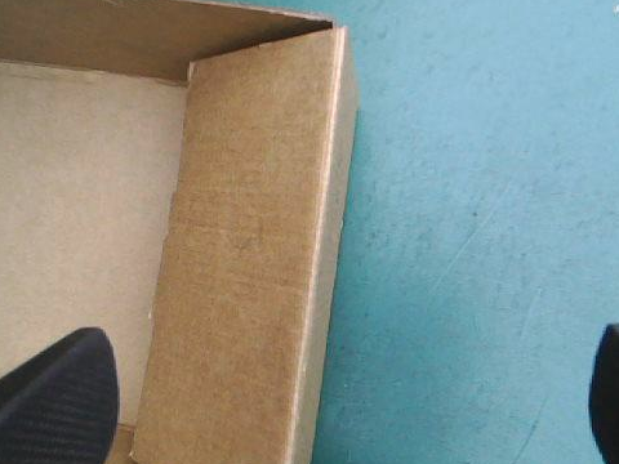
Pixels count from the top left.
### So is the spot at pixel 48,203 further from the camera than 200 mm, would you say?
yes

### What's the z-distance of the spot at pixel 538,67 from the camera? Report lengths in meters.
~0.318 m

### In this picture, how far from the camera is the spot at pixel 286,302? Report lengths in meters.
~0.228 m

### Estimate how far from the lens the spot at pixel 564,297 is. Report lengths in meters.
~0.313 m

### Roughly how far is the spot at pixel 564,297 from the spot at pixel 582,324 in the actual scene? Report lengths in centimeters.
~1.5 cm

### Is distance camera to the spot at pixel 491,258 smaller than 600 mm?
yes

